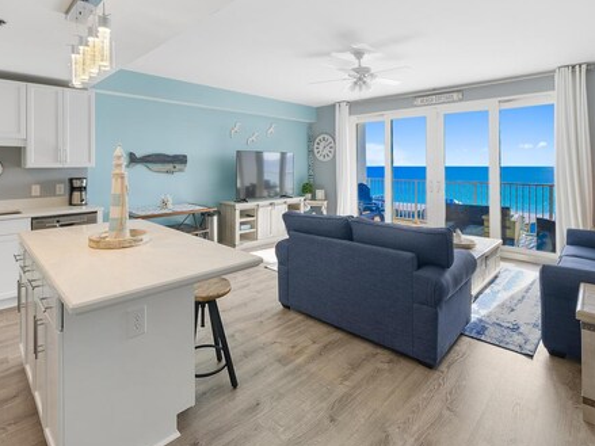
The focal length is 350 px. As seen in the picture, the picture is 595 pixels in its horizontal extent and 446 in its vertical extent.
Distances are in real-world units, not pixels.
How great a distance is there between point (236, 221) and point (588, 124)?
4777 millimetres

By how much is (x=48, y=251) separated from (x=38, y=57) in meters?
2.23

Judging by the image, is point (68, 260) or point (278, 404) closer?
point (68, 260)

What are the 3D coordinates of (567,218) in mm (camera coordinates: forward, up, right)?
(4733, 54, 3386)

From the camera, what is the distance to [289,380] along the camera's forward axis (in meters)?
2.23

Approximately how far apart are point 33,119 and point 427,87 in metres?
5.30

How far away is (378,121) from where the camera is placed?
662 centimetres

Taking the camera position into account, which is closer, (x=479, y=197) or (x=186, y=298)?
(x=186, y=298)

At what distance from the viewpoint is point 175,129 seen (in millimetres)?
5069

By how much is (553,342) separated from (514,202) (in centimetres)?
391

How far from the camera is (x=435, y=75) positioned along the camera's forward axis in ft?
16.2

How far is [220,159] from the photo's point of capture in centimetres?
572

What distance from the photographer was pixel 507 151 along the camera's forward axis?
5444mm

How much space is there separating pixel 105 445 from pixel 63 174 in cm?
345

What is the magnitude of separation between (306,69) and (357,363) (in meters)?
3.59

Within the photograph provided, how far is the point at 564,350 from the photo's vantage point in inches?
99.6

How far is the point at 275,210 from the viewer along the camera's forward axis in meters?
6.18

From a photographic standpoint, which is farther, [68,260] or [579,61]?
[579,61]

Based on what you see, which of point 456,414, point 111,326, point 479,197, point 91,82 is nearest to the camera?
point 111,326

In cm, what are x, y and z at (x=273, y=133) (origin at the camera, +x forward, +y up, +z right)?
(659, 167, -48)

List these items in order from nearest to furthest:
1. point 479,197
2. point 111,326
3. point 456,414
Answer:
point 111,326 < point 456,414 < point 479,197

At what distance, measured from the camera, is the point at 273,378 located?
224cm

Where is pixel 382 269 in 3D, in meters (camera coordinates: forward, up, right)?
(2.54, -0.32, 0.59)
